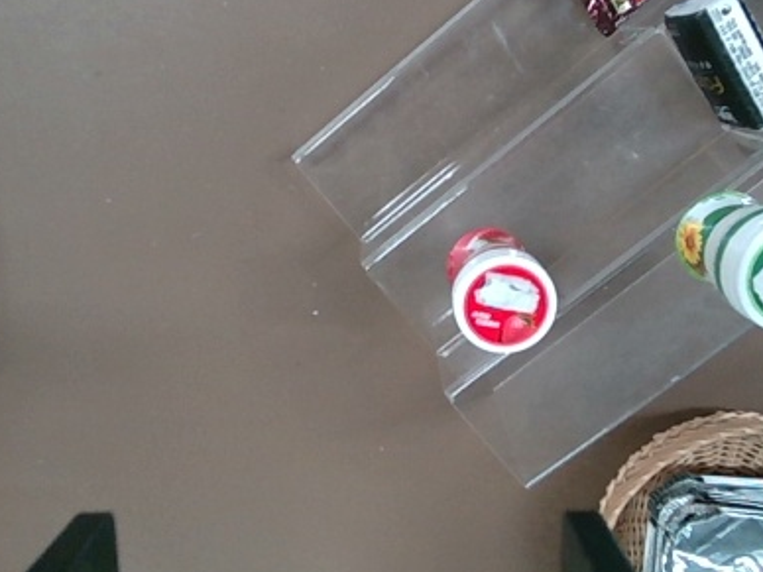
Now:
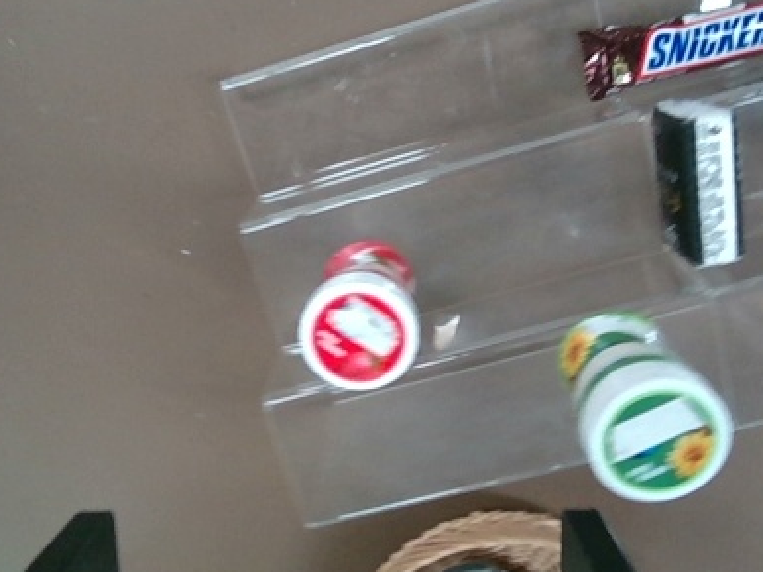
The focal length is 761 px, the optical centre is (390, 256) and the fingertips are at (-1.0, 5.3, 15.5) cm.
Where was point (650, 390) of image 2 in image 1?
out of view
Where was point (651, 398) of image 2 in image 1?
out of view
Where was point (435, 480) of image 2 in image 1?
[617, 403]
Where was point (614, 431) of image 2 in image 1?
[755, 283]
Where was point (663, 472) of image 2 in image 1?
out of view
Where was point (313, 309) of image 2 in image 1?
[459, 298]
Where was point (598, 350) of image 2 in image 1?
[709, 231]
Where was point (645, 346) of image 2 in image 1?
[748, 208]
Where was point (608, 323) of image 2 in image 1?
[707, 206]
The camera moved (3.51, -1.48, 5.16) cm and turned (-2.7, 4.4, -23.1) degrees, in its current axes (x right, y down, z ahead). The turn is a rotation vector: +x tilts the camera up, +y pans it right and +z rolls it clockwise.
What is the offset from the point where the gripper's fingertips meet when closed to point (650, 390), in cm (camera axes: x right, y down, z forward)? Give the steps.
In image 1: out of view, so can't triangulate
Estimated depth ≈ 29.3 cm
Right of the camera = (x − centre x) × depth ÷ focal length = (650 − 390) × 29.3 ÷ 761 = 10.0 cm
Down from the camera = (y − centre y) × depth ÷ focal length = (390 − 256) × 29.3 ÷ 761 = 5.2 cm
Offset = (right, down, depth) − fingertips = (10.0, 5.2, 29.3) − (-1.0, 5.3, 15.5) = (11.0, -0.1, 13.8) cm
Would closing now pinch that exact spot? no
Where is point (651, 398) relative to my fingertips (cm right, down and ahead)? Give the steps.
In image 1: out of view, so can't triangulate
Estimated depth ≈ 29.3 cm
Right of the camera = (x − centre x) × depth ÷ focal length = (651 − 390) × 29.3 ÷ 761 = 10.0 cm
Down from the camera = (y − centre y) × depth ÷ focal length = (398 − 256) × 29.3 ÷ 761 = 5.5 cm
Offset = (right, down, depth) − fingertips = (10.0, 5.5, 29.3) − (-1.0, 5.3, 15.5) = (11.0, 0.2, 13.8) cm
Would closing now pinch that exact spot? no
